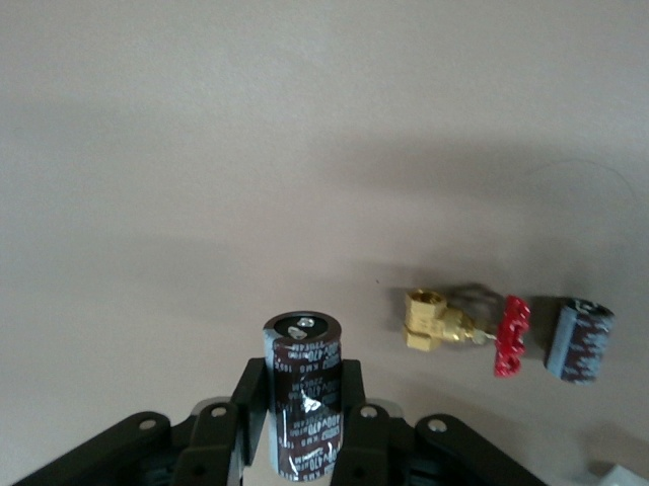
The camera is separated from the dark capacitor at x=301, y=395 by 145 mm.
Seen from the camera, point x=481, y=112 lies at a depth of 234 mm.
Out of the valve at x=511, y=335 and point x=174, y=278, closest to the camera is the valve at x=511, y=335.
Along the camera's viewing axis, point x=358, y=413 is 117 mm out.
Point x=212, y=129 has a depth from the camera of 263 mm.
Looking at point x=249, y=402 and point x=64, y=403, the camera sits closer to point x=249, y=402.
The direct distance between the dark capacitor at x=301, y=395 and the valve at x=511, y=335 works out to 139 mm.
